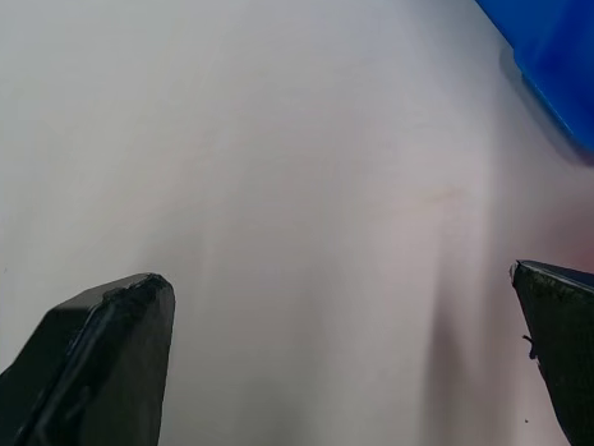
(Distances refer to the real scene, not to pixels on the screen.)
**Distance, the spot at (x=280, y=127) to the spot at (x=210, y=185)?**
1.3 in

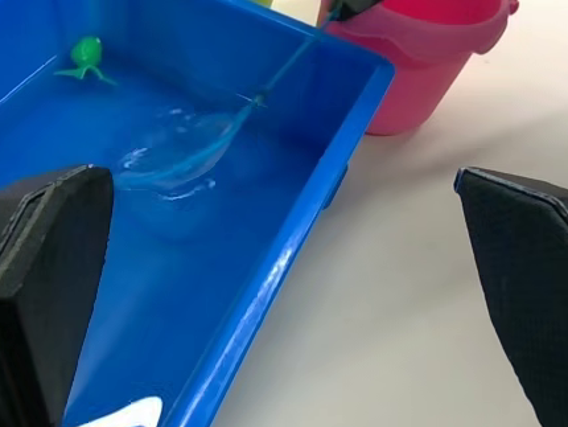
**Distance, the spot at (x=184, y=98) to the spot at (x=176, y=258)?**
4.3 in

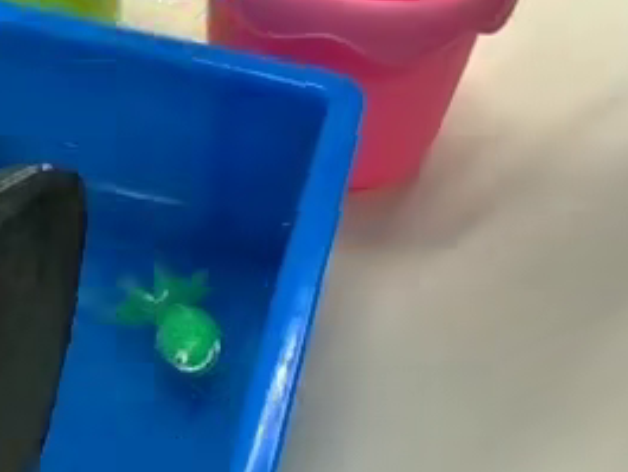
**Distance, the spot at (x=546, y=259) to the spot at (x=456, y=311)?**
1.9 in

